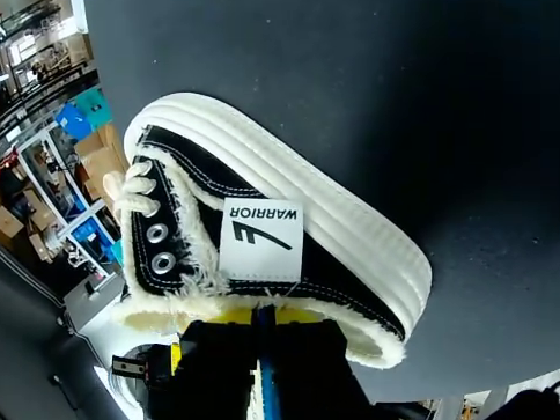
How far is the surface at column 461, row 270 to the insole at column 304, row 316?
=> The distance is about 8.4 cm.
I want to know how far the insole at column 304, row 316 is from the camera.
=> Maybe 9.2 cm.
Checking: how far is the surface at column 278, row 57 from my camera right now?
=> About 9.8 cm from the camera.
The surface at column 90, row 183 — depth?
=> Roughly 204.3 cm.
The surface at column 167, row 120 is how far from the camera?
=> The depth is 13.4 cm.
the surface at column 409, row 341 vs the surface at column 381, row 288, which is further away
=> That would be the surface at column 409, row 341.
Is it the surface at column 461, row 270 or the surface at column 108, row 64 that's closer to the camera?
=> I'd say the surface at column 461, row 270.
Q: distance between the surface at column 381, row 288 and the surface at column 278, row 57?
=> Estimated: 11.5 cm.
